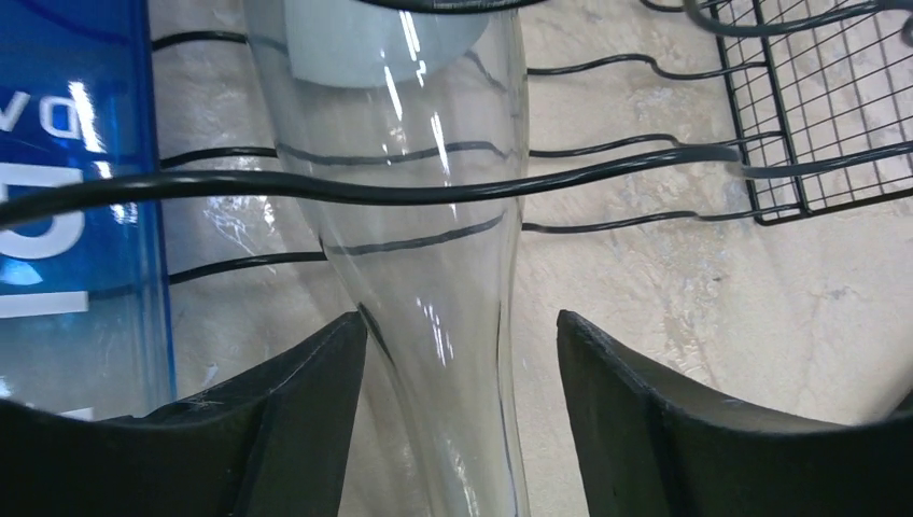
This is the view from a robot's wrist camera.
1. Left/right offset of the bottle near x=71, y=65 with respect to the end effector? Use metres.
0.081 m left, more or less.
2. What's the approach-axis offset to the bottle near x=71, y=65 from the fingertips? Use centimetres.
Estimated 1.5 cm.
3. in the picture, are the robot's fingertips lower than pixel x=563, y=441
No.
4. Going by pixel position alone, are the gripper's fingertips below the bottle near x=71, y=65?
Yes.
